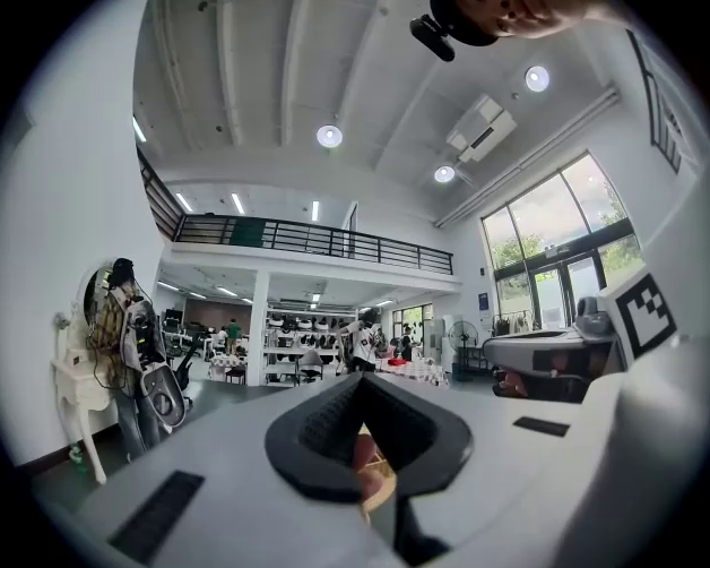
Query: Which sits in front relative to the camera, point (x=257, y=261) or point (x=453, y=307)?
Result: point (x=257, y=261)
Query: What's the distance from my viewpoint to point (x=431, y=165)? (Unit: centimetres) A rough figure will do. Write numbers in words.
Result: four hundred nineteen centimetres
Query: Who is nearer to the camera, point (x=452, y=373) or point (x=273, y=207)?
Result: point (x=452, y=373)
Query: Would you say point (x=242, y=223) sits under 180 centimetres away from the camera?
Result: no
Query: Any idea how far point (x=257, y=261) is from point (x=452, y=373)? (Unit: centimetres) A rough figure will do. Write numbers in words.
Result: five hundred sixty centimetres
